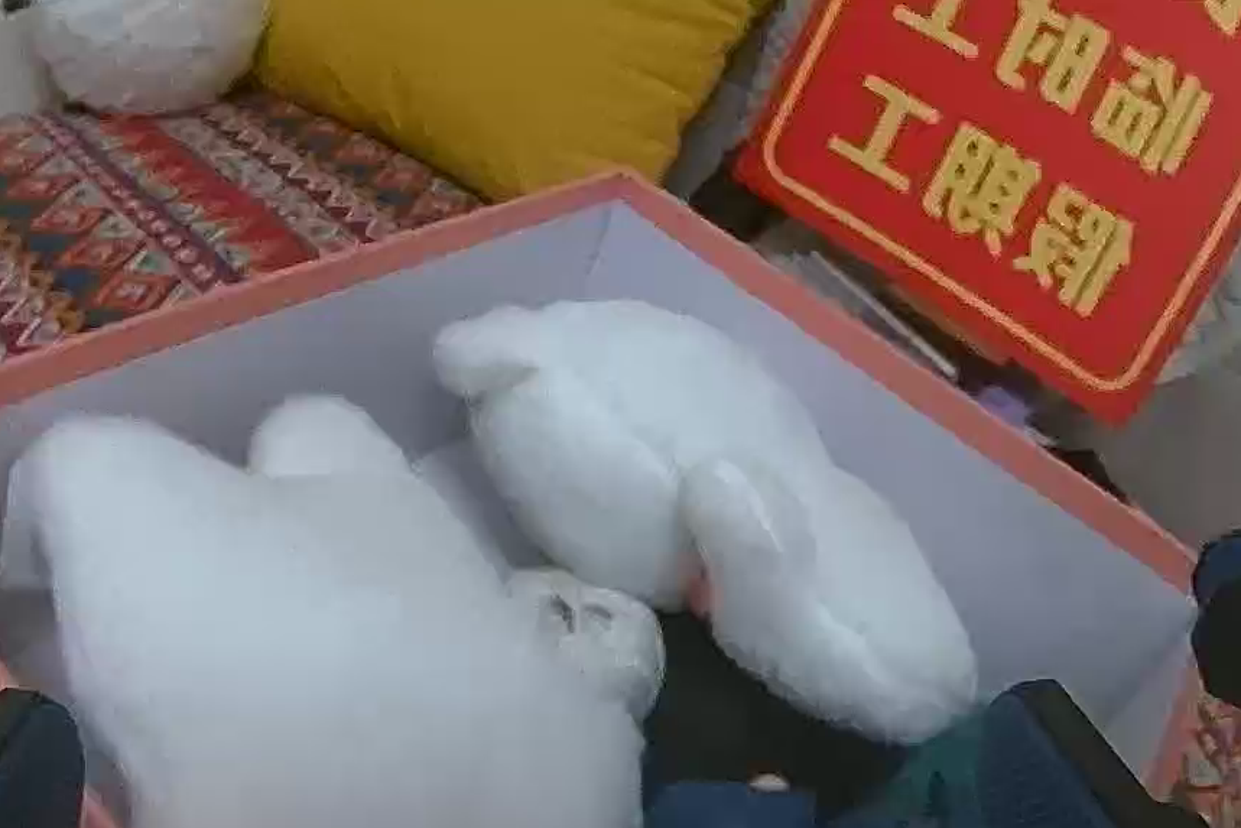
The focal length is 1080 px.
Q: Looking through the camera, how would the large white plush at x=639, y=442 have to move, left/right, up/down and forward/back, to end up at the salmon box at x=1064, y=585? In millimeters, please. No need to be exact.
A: right: 163 mm, down: 58 mm, forward: 28 mm
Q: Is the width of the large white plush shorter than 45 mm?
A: no
